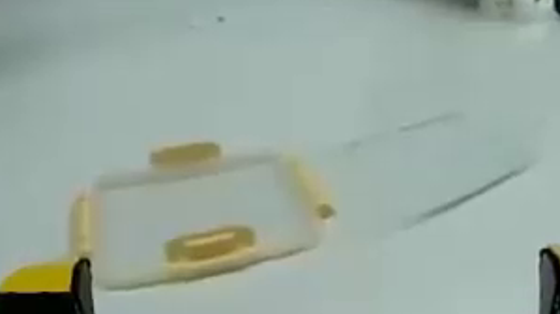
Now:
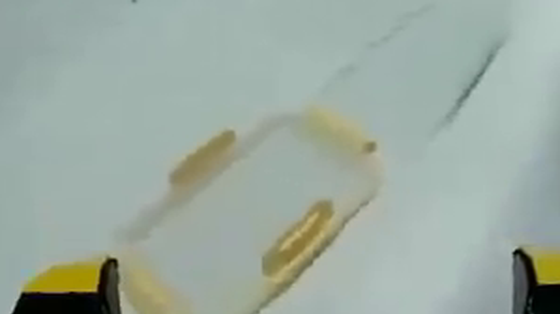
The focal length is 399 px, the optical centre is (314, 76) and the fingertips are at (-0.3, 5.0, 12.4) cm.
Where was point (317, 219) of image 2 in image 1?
[231, 239]
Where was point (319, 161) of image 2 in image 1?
[277, 202]
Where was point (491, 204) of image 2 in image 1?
[415, 313]
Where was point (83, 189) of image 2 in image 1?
[92, 139]
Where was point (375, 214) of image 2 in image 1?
[297, 265]
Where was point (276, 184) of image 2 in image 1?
[231, 203]
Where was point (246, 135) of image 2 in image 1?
[232, 156]
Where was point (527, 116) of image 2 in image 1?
[501, 247]
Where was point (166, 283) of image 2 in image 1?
[103, 229]
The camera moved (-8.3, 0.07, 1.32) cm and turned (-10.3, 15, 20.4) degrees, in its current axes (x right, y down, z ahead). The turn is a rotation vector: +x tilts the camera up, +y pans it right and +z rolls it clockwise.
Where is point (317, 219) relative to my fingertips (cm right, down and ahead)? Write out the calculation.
Match in image 1: (231, 239)
Lens distortion: significant, but it mostly cancels in the depth
With the camera's turn undone = (231, 239) rotated by (10.3, -15, -20.4) degrees = (177, 207)
Disparity in x = 177 - 317 = -140 px
Pixels from centre = 177 - 314 = -137 px
Depth = (focal length · move right - pixels from centre · move ahead) / disparity = (399 · (-8.3) - (-137) · 1.32) / (-140) = (-3311.7 - (-180.84)) / (-140) = -3130.86 / (-140) = 22.4 cm
Right of the camera ≈ 0.2 cm
Down from the camera ≈ 8.4 cm
From the fingertips = (right, down, depth) - fingertips = (0.2, 8.4, 22.4) - (-0.3, 5.0, 12.4) = (0.5, 3.4, 10.0) cm
Would the fingertips close on that exact spot? no
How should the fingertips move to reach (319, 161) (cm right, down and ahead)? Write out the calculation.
Match in image 1: (277, 202)
Lens distortion: small
With the camera's turn undone = (277, 202) rotated by (10.3, -15, -20.4) degrees = (208, 155)
Disparity in x = 208 - 319 = -111 px
Pixels from centre = 208 - 314 = -106 px
Depth = (focal length · move right - pixels from centre · move ahead) / disparity = (399 · (-8.3) - (-106) · 1.32) / (-111) = (-3311.7 - (-139.92)) / (-111) = -3171.78 / (-111) = 28.6 cm
Right of the camera = (x - centre x) · depth / focal length = (319 - 314) · 28.6 / 399 = 0.4 cm
Down from the camera = (y - centre y) · depth / focal length = (161 - 76) · 28.6 / 399 = 6.1 cm
From the fingertips = (right, down, depth) - fingertips = (0.4, 6.1, 28.6) - (-0.3, 5.0, 12.4) = (0.7, 1.1, 16.2) cm
Would the fingertips close on that exact spot? no
